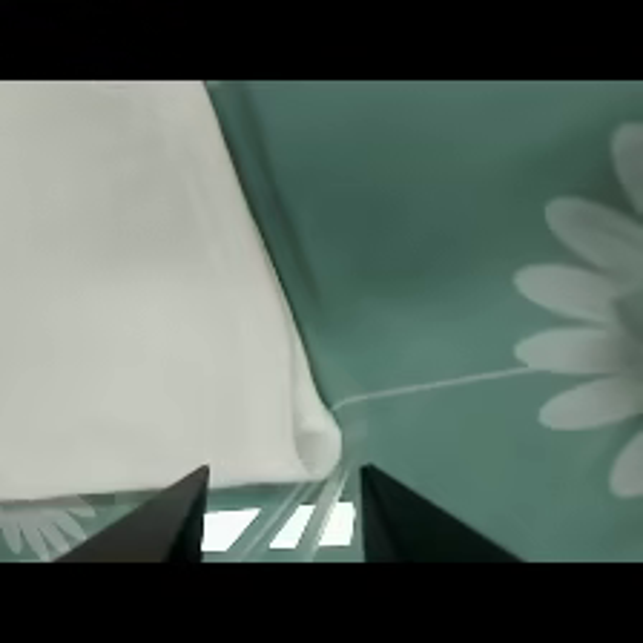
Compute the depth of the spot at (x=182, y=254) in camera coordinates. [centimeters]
About 26 centimeters.
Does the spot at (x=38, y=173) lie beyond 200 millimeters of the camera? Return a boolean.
true
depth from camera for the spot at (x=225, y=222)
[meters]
Estimated at 0.24 meters.
